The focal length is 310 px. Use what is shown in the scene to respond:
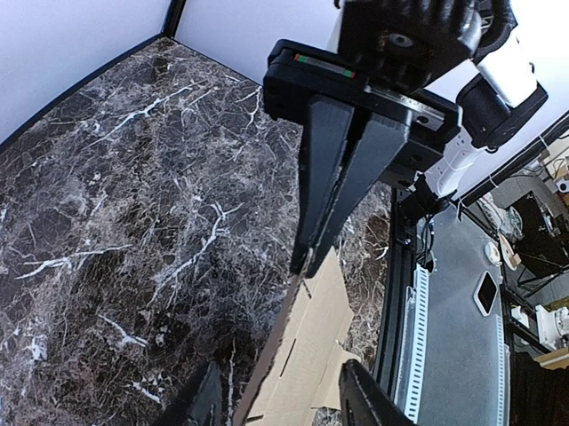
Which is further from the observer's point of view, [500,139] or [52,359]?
[500,139]

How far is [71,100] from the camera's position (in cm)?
44.8

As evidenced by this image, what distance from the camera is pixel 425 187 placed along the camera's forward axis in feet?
1.924

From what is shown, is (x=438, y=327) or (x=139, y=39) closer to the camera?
(x=438, y=327)

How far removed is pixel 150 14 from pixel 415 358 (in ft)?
3.121

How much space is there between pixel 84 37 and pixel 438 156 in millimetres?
612

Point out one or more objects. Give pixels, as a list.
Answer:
- sheet (321, 355)

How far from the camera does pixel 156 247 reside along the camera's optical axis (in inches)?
15.75

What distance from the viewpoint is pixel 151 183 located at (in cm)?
44.6

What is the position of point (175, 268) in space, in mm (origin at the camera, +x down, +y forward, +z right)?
(74, 397, -139)

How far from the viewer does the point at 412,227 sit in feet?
2.196

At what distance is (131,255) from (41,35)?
38.6cm

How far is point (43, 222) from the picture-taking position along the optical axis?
13.12 inches

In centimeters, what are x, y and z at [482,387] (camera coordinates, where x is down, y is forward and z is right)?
(41.0, 52.6, 48.6)

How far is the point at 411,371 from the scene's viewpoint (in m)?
0.471

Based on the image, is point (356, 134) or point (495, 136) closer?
point (356, 134)

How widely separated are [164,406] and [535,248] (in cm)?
371.2

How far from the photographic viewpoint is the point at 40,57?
35.1cm
